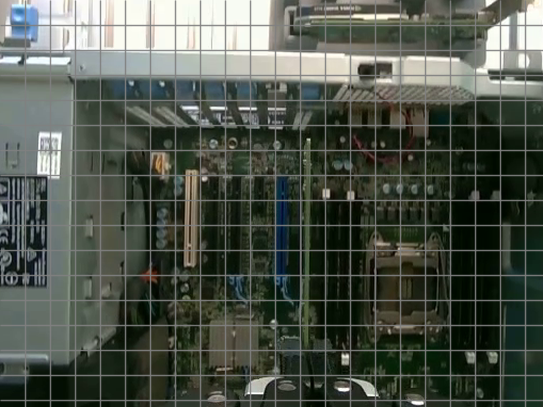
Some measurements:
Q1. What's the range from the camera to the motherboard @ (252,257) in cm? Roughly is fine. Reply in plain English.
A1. The motherboard @ (252,257) sits about 39 centimeters away.

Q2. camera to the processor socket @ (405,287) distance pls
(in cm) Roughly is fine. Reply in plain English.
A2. The depth is 39 centimeters.

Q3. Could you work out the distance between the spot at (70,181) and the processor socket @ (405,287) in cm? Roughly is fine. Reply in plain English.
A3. roughly 29 centimeters

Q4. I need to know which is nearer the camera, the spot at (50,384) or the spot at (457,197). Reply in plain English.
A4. That's the spot at (50,384).

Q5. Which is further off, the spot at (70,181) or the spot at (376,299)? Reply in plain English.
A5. The more distant is the spot at (376,299).

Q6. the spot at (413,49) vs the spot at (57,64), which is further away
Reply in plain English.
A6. It's the spot at (413,49).

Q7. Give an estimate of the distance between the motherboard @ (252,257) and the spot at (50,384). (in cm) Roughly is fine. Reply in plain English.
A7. About 19 centimeters.

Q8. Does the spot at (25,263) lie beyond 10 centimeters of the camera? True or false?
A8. True.

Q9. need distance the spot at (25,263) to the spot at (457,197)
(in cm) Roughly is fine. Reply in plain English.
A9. Looks like 35 centimeters.

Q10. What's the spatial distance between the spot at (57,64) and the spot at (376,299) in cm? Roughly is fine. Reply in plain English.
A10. They're about 31 centimeters apart.

